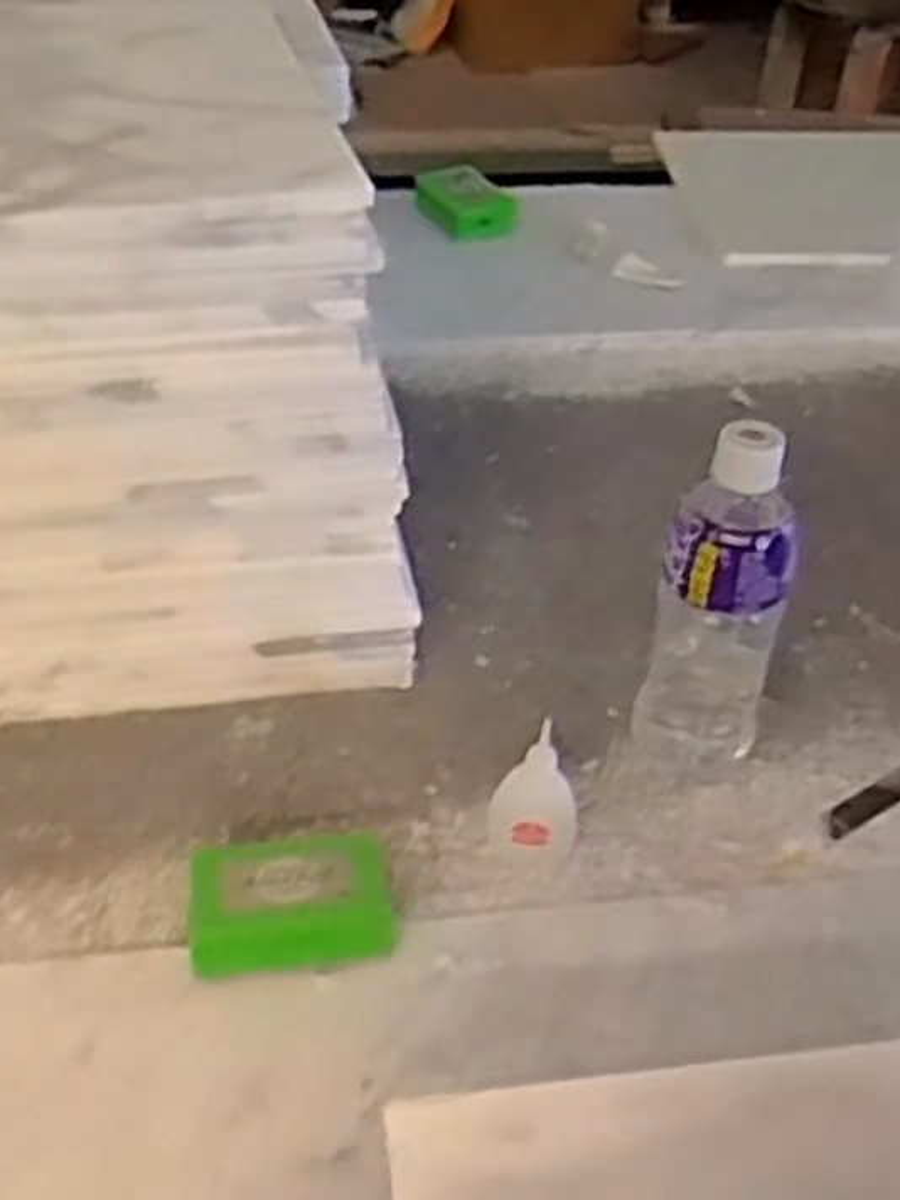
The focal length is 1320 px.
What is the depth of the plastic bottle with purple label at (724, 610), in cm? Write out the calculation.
Opposite edges: (757, 420), (691, 761)
True size ~ 17.9 cm
Size in the image = sqrt((757 - 691)**2 + (761 - 420)**2) = 347 px
Depth = focal length * true size / size in the image = 1320 * 17.9 / 347 = 68.1 cm
